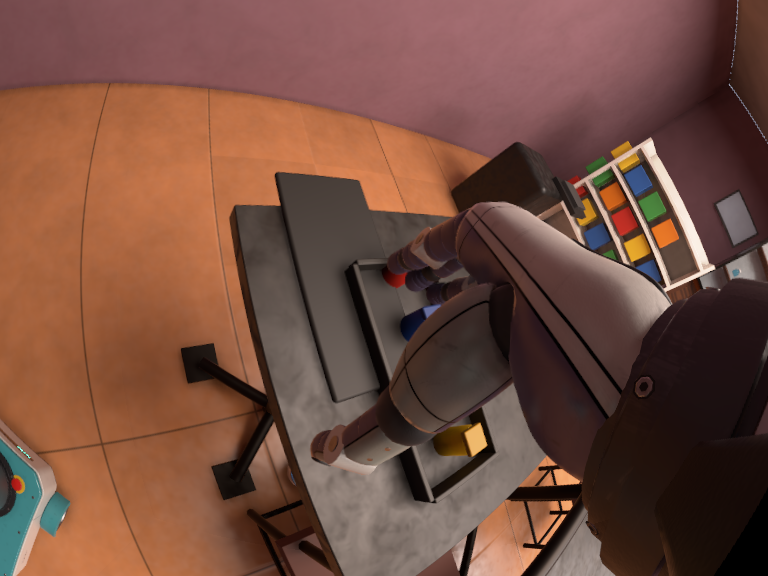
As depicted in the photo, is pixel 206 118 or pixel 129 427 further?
pixel 206 118

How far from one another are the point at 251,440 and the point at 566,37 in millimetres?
2854

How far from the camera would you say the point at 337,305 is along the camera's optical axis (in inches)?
15.49

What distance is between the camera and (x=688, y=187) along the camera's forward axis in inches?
118.76

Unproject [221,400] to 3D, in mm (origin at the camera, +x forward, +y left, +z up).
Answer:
(1005, 543, -376)

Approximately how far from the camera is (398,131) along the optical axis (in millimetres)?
2279

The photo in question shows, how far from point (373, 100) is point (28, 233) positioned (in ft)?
6.564

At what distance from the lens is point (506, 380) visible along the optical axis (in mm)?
81

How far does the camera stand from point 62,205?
83.2 centimetres

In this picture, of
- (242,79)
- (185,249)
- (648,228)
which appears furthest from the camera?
(648,228)

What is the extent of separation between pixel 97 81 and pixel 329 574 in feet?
6.996

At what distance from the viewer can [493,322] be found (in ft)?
0.262

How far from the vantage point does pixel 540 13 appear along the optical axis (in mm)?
1435

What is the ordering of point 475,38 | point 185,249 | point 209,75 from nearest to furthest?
point 185,249 → point 209,75 → point 475,38

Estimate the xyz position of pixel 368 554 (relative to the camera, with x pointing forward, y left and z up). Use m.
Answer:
(0.296, 0.017, -0.296)

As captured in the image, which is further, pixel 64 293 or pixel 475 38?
pixel 475 38

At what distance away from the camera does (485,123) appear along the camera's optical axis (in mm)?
2523

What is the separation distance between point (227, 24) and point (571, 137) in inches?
133.88

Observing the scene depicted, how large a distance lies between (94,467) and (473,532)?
1573 mm

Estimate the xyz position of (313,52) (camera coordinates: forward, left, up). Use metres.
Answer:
(1.456, 0.369, 1.231)

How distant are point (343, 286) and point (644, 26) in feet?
10.021

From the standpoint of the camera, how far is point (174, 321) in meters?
1.002

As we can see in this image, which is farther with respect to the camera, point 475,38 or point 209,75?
point 475,38
